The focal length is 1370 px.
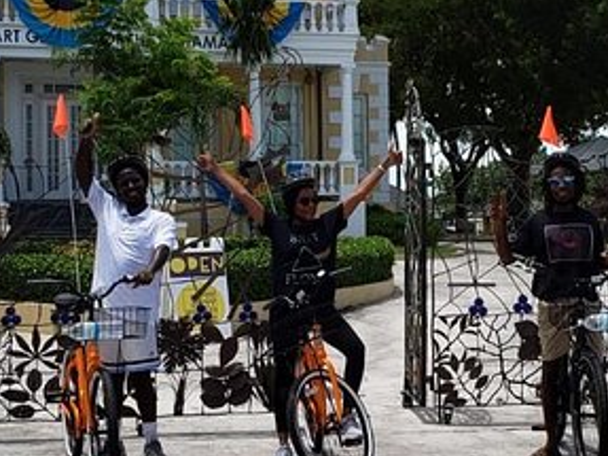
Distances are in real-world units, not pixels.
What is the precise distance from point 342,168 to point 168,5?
4819 millimetres

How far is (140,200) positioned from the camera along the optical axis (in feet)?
25.5

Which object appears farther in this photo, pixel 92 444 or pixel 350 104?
pixel 350 104

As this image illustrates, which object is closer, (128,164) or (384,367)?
(128,164)

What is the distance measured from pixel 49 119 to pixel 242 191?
2159 cm

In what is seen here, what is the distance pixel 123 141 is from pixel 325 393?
13192 mm

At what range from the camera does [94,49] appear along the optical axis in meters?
21.3

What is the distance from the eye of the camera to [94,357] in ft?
24.5

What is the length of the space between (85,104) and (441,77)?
1837cm

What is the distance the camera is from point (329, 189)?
28.0m

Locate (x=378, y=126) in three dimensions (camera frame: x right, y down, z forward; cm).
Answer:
(170, -233, 3145)

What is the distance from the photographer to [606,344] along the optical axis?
9292mm

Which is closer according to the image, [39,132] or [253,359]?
[253,359]

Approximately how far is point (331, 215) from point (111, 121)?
12769 millimetres

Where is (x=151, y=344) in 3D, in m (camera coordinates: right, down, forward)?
(-0.85, 0.65, 7.70)

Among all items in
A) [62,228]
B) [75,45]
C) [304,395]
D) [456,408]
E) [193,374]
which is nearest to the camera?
[304,395]

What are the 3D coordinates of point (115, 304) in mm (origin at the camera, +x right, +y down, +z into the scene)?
(-1048, 423, 7703)

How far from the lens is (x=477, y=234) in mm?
10132

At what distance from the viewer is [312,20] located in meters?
28.1

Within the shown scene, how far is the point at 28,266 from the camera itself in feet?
58.3

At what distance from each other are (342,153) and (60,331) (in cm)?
1942

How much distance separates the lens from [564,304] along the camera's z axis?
25.5 ft

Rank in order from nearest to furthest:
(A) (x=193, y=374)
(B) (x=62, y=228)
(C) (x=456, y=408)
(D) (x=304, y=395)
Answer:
(D) (x=304, y=395) → (C) (x=456, y=408) → (A) (x=193, y=374) → (B) (x=62, y=228)
